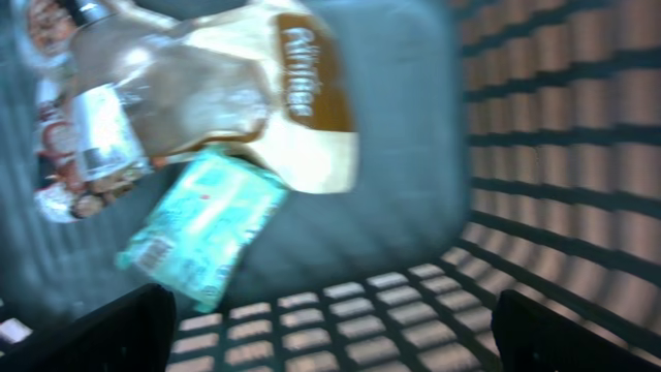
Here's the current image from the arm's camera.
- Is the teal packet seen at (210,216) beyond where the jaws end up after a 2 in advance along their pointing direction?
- Yep
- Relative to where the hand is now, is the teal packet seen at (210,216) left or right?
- Left
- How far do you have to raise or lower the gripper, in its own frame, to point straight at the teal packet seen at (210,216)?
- 1.9 in down
